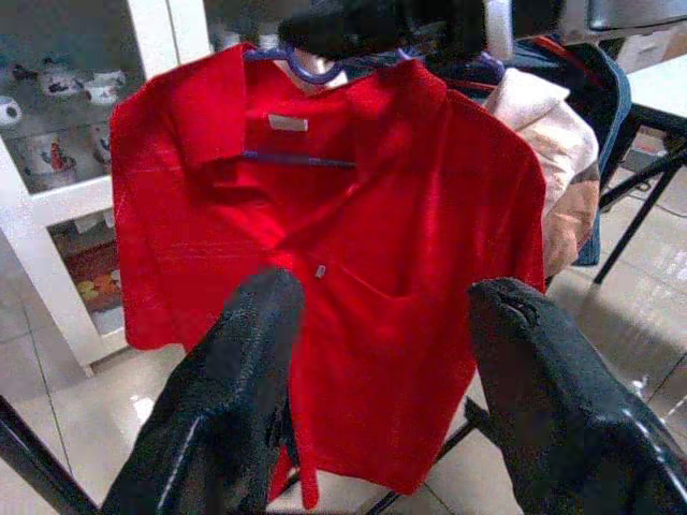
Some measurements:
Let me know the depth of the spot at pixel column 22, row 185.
Depth: 72.1 cm.
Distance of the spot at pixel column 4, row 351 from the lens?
I'd estimate 97.0 cm.
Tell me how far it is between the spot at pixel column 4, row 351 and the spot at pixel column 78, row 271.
The distance is about 27.9 cm.
